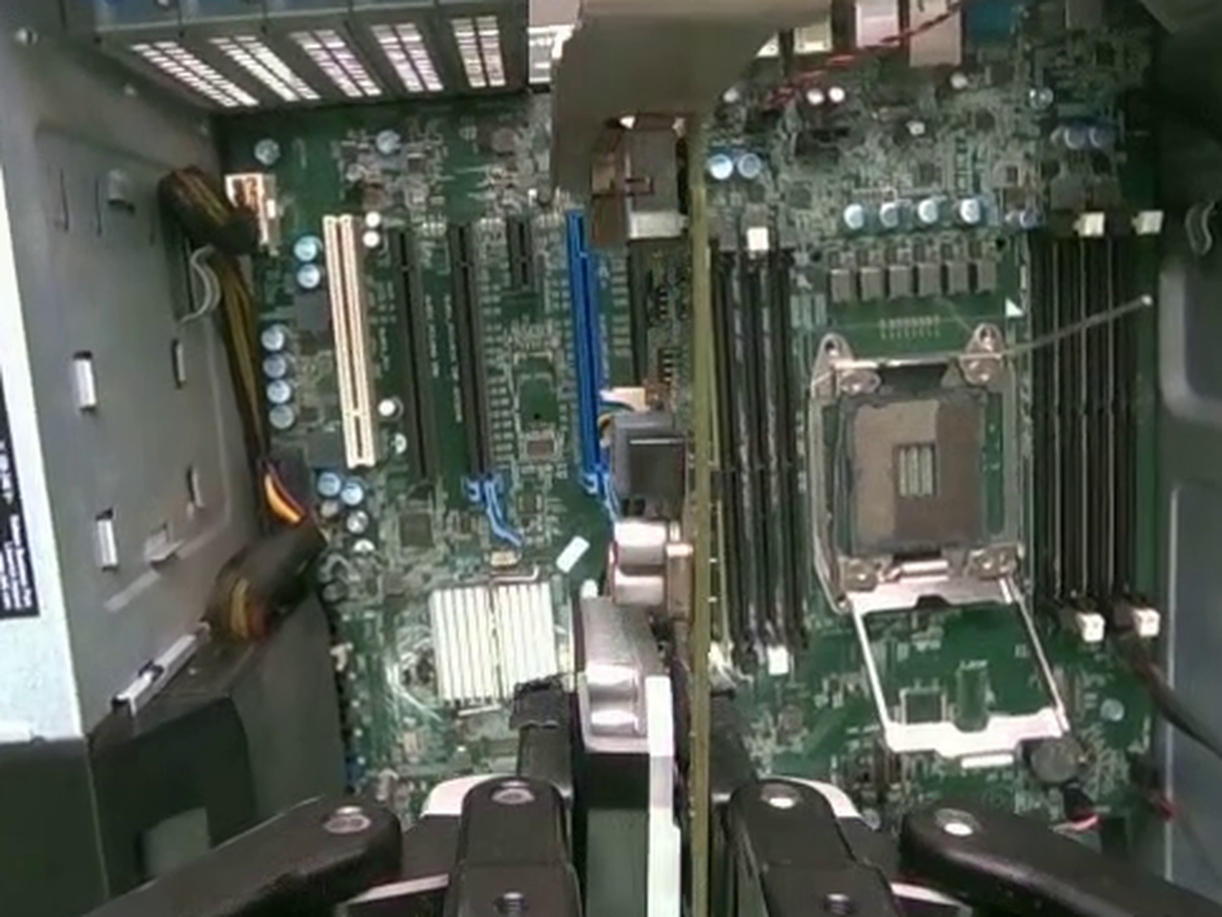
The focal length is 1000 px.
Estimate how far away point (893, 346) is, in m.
0.35
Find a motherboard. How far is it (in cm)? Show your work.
Position in the image: (930, 386)
Opposite edges: (273, 430), (1155, 406)
Size in pixels = sqrt((1155 - 273)**2 + (430 - 406)**2) = 882 px
Actual size ~ 31.9 cm
Distance from the camera = focal length * actual size / size in pixels = 1000 * 31.9 / 882 = 36.2 cm
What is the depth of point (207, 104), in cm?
31.8
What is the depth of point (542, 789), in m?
0.11
